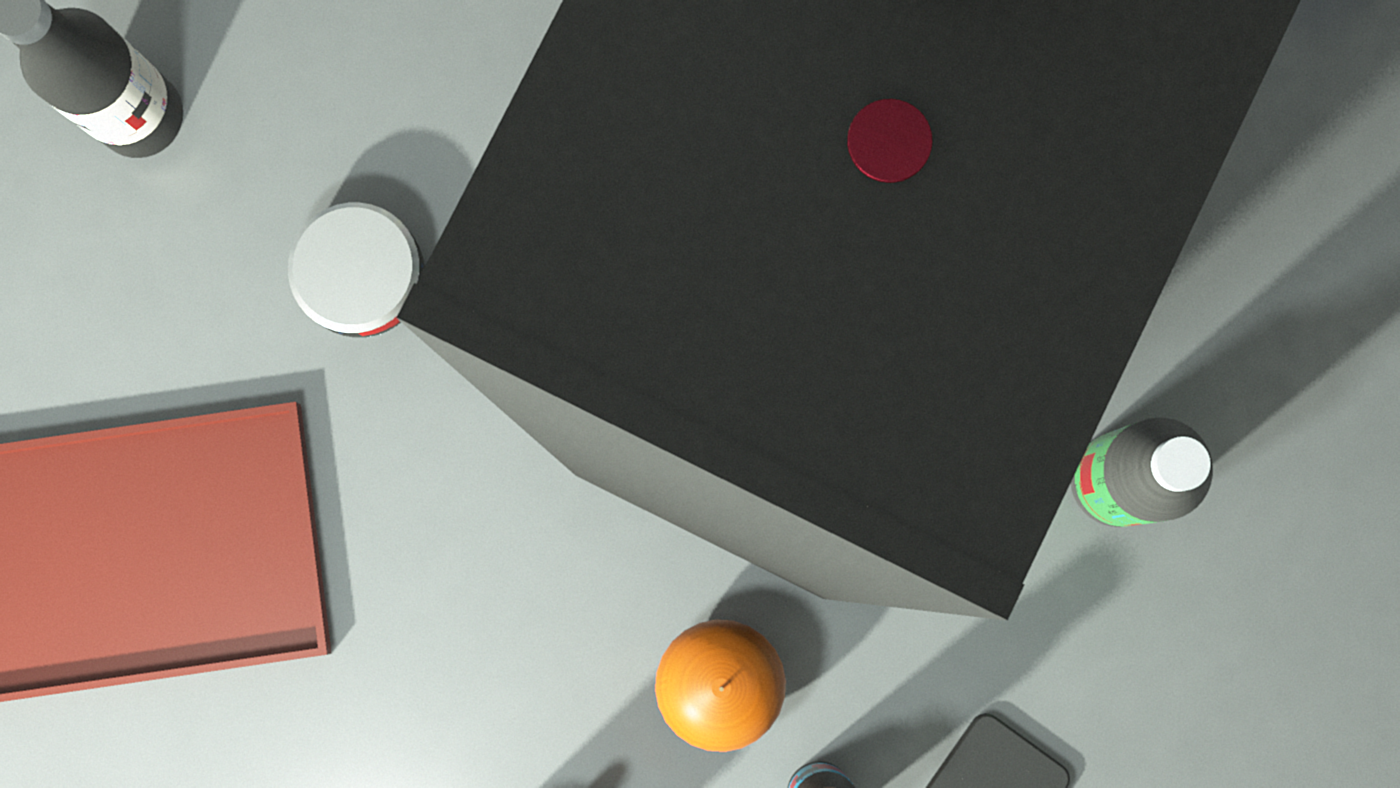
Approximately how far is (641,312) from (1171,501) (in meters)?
0.664

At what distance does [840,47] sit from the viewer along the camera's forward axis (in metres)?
0.510

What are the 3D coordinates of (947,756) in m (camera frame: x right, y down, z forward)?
(0.159, 0.234, 1.213)

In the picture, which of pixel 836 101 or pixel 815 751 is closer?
pixel 836 101

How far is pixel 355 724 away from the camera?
121.8cm

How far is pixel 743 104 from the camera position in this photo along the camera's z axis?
508 mm

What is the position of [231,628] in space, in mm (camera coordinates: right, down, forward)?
(-304, 152, 1221)

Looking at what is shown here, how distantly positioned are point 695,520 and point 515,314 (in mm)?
442

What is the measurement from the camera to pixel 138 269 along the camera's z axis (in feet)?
4.093

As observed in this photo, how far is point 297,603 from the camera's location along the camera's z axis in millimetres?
1222

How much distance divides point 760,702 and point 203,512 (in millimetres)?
386

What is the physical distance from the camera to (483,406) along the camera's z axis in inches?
48.76

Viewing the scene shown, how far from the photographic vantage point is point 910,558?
0.496m

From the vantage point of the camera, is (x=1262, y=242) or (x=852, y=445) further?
(x=1262, y=242)

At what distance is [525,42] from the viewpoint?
1263mm

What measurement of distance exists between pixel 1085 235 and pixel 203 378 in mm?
853
